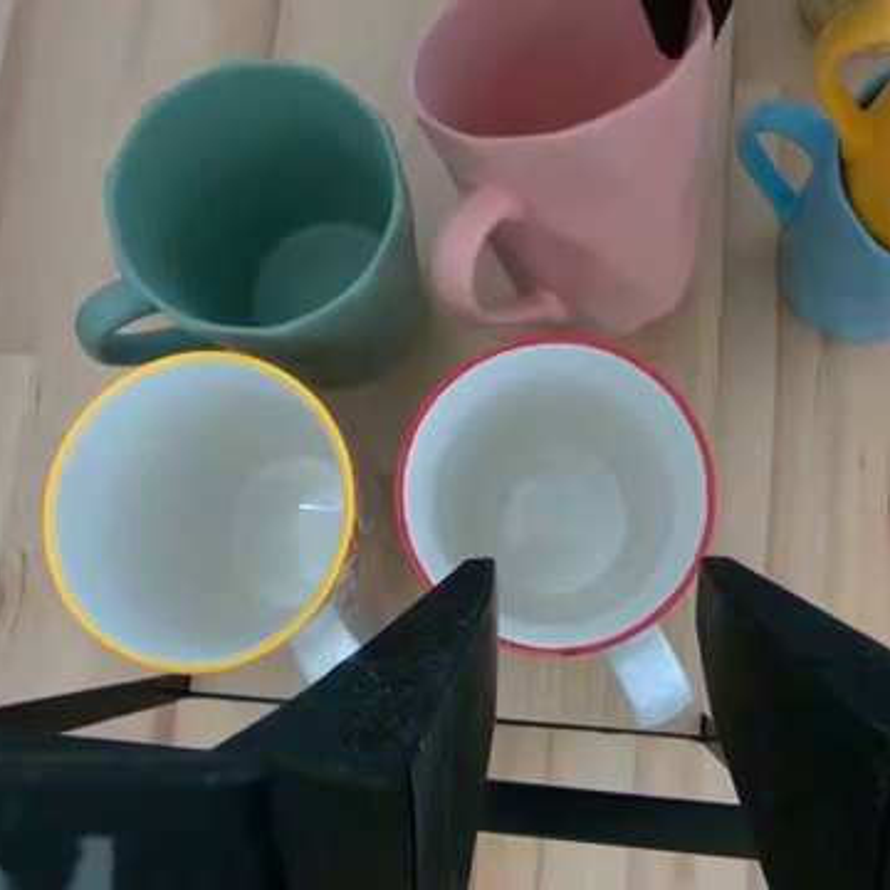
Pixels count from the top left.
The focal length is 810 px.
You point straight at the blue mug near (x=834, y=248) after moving 10 centimeters to the right and 2 centimeters up.
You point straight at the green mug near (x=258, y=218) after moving 12 centimeters to the left and 3 centimeters up.
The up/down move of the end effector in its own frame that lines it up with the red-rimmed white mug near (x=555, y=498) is 7 centimeters down.
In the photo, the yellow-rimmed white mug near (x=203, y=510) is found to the left of the gripper.
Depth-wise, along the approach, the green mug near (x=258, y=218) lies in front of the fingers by 23 centimeters.
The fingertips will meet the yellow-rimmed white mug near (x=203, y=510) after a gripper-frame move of 12 centimeters to the left, 6 centimeters down and 16 centimeters forward.
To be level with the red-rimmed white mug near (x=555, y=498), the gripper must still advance 19 centimeters.
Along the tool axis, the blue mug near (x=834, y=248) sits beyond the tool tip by 21 centimeters.
